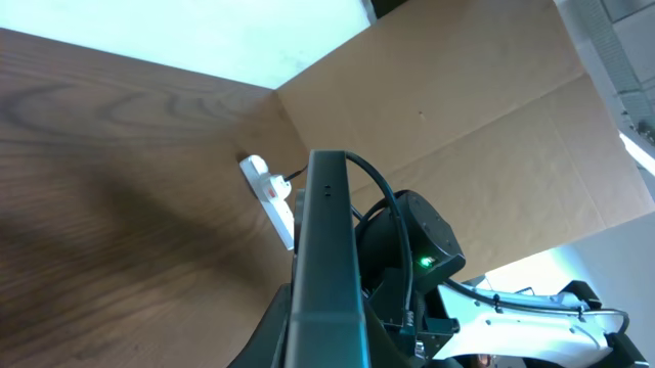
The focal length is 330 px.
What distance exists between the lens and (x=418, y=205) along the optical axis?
25.7cm

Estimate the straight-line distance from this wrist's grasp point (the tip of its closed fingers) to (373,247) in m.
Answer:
0.144

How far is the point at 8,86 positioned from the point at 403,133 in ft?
2.757

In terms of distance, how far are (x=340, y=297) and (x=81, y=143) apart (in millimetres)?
425

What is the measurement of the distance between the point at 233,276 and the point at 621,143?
0.984m

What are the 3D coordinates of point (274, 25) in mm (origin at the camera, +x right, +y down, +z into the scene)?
(-113, -327, 676)

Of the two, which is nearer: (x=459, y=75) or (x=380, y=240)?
(x=380, y=240)

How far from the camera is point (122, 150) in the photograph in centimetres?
42.5

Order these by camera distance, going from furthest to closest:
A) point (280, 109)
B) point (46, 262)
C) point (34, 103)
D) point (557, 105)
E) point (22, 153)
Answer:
point (280, 109)
point (557, 105)
point (34, 103)
point (22, 153)
point (46, 262)

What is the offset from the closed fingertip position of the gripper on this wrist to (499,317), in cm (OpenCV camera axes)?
(15.8, 8.9, 21.0)

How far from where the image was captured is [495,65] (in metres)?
0.881

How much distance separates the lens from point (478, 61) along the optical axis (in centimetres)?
88.9

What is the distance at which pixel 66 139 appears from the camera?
14.34 inches

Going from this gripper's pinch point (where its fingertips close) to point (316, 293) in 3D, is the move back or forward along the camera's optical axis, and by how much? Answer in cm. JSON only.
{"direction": "back", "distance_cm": 2.0}

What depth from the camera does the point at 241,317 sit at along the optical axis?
474 millimetres

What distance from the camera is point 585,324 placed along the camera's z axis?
323 millimetres

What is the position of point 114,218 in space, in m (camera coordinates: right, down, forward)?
(-0.243, 0.038, 0.371)

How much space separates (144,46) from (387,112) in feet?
2.121

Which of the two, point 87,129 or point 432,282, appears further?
point 87,129

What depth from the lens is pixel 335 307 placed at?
0.239 feet

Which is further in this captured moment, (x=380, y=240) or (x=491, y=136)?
(x=491, y=136)

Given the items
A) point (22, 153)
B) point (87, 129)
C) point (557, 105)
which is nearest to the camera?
point (22, 153)

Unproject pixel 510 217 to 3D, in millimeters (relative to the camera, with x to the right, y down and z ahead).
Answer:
(516, 93, 949)

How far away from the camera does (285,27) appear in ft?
2.320

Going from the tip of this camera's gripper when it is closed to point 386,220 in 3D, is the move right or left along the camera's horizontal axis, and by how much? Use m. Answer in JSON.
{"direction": "right", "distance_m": 0.041}

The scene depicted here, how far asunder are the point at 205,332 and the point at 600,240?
355.1 cm

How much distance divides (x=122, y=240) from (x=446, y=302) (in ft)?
1.132
